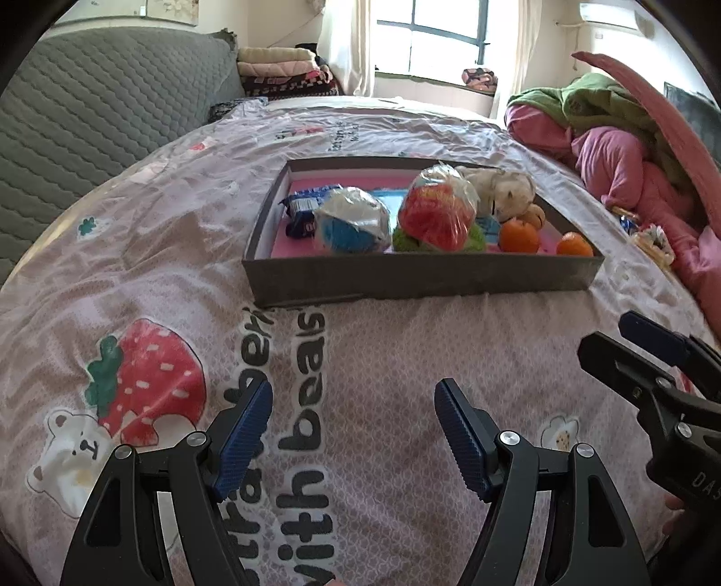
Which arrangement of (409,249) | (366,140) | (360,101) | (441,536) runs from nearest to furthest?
(441,536), (409,249), (366,140), (360,101)

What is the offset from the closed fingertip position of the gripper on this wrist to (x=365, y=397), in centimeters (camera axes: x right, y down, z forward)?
(0.5, 0.8, 0.2)

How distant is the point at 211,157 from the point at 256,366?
0.460m

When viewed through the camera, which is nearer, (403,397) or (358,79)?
(403,397)

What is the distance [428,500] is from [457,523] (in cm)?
1.8

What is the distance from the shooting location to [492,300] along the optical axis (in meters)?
0.181

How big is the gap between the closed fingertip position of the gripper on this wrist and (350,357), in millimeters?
17

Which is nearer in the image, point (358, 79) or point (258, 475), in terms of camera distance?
point (258, 475)

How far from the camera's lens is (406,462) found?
0.112m

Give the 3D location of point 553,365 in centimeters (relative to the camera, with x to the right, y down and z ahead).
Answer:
(12.5, 3.5, 14.2)

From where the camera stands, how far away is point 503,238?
0.213 m

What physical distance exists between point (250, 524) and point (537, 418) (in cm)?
15.4

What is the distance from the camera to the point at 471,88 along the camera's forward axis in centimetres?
199.9

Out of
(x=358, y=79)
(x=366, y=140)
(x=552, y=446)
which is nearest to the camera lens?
(x=552, y=446)

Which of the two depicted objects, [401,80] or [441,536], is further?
[401,80]

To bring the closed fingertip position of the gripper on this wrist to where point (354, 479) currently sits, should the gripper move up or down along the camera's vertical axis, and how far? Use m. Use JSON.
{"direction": "down", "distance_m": 0.041}

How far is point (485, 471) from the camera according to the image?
0.063 metres

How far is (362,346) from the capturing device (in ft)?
0.493

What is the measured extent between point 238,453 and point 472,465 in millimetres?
72

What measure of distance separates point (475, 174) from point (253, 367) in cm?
26.4

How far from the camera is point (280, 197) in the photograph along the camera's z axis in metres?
0.266

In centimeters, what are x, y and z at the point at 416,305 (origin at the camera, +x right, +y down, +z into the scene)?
(3.9, -0.3, 17.7)

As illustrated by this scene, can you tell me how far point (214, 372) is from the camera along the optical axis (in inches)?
4.92

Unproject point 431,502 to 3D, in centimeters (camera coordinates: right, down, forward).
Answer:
(3.3, 8.5, 9.8)

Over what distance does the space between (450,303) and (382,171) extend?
237 mm

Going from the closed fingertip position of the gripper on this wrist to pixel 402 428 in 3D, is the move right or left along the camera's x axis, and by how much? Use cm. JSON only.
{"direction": "right", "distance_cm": 2.2}

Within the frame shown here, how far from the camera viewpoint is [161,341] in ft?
0.441
